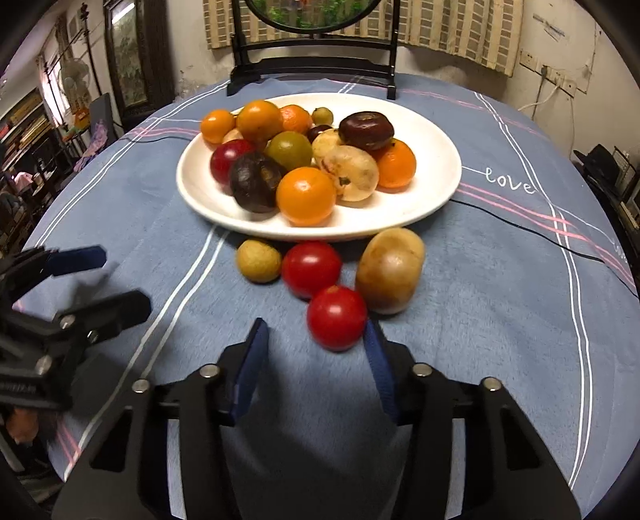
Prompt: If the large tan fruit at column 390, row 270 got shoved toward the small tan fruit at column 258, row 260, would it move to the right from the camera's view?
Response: no

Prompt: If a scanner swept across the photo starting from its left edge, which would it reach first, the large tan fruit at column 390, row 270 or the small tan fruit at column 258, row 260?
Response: the small tan fruit

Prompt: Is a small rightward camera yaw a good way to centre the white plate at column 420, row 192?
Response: yes

